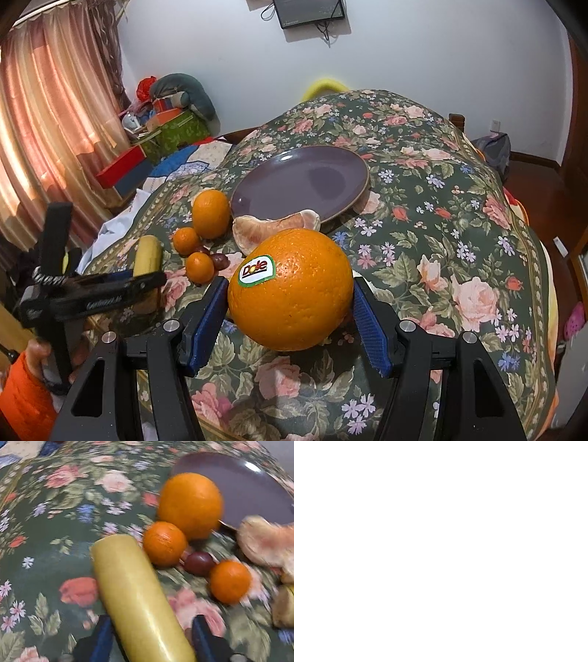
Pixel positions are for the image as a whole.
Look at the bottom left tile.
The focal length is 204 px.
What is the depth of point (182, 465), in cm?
26.1
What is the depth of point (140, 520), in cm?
19.4
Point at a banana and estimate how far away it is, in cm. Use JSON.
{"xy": [143, 610], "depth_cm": 10.8}
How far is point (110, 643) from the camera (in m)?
0.101
